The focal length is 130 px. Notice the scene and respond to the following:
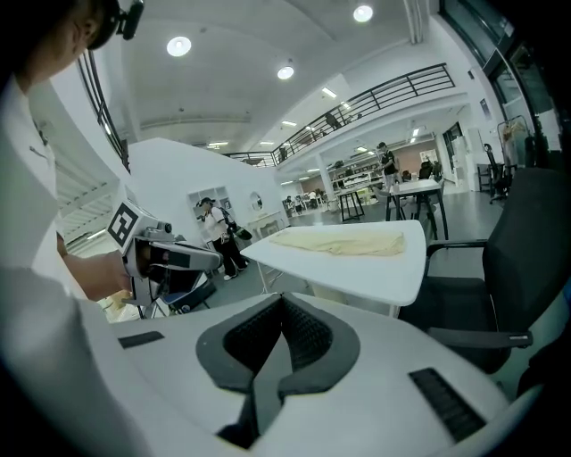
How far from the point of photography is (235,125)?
20.511ft

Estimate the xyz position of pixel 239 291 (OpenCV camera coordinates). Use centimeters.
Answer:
(-67.9, 100.7, 192.0)

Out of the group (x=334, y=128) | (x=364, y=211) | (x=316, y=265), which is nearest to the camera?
(x=316, y=265)

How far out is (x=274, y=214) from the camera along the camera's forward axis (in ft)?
13.335

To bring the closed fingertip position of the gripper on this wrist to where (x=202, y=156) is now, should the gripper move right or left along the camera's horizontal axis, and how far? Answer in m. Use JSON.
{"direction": "left", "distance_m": 2.110}

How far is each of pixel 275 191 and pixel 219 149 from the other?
230.25 inches

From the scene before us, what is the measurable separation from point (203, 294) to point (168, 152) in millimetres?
3268

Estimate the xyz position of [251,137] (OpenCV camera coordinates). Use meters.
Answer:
(-2.024, -5.622, 7.466)

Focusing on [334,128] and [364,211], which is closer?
[364,211]

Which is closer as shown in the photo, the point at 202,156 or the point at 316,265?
the point at 316,265

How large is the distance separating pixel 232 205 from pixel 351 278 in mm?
3589

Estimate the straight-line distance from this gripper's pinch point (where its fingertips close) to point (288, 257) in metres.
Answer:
0.639

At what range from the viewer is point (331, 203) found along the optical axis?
5241mm

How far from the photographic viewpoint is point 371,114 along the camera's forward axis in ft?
9.830

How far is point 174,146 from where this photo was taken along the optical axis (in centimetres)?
249.4

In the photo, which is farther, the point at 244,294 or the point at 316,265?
the point at 244,294

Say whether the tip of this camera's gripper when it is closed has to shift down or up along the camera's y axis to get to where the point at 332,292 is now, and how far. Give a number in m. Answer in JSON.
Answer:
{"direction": "down", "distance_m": 0.475}

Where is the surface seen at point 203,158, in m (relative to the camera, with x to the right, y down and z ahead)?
(-2.092, -1.791, 3.037)

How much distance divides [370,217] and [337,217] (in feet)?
3.940

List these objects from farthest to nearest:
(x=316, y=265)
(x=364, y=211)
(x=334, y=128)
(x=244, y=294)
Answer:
(x=334, y=128), (x=364, y=211), (x=244, y=294), (x=316, y=265)

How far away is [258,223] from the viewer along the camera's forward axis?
12.016 ft

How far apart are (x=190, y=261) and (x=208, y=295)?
238.6 centimetres

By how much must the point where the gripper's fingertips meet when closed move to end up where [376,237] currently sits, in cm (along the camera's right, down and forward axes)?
(44.4, 0.1, 45.7)

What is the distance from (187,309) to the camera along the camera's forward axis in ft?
5.105

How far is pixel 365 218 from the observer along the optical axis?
10.370ft

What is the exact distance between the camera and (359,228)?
783 mm

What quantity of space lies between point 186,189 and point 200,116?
4858 millimetres
